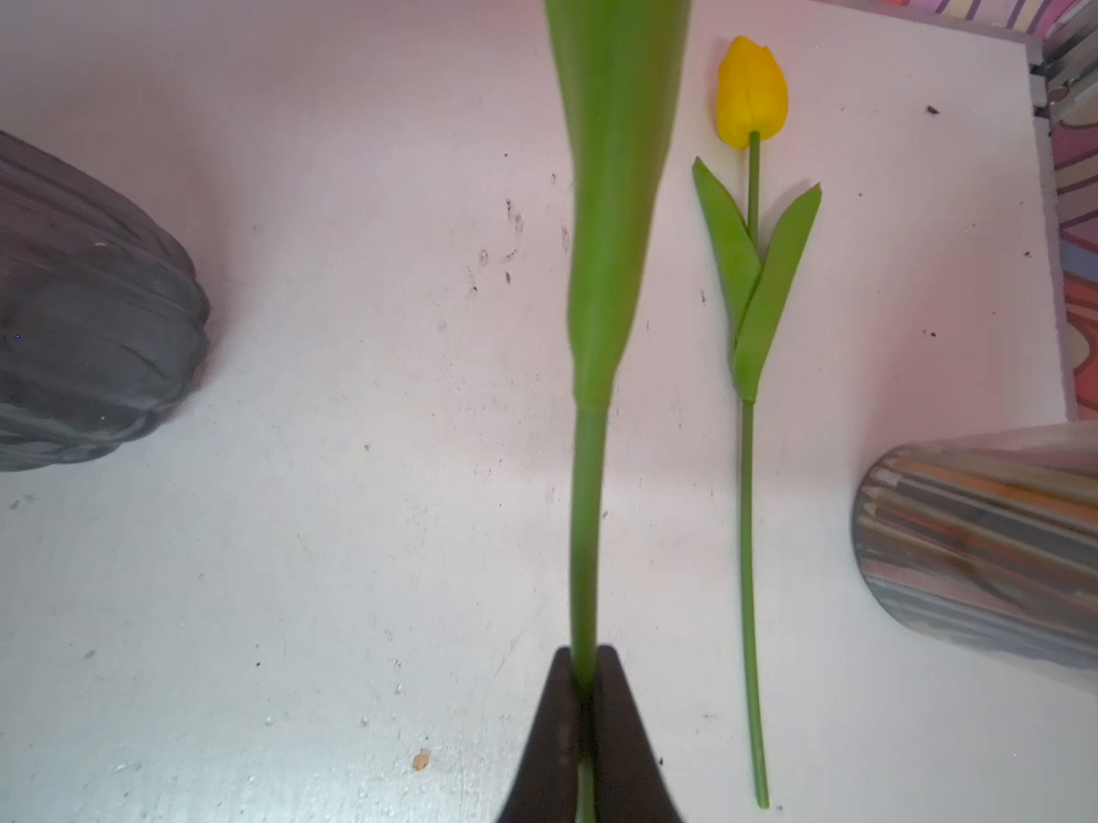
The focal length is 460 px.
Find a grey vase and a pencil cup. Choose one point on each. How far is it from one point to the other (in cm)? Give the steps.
Grey vase: pixel (52, 306), depth: about 14.0 cm
Pencil cup: pixel (1086, 556), depth: about 13.2 cm
Gap across the image: about 31.4 cm
Depth gap = 14.0 - 13.2 = 0.8 cm
Total distance = sqrt(gap across the image^2 + depth gap^2) = sqrt(31.4^2 + 0.8^2) = 31.4 cm
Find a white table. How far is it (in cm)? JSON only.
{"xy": [302, 570], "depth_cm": 19.0}
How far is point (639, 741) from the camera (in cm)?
6.8
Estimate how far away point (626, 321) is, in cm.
7.9
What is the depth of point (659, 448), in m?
0.216
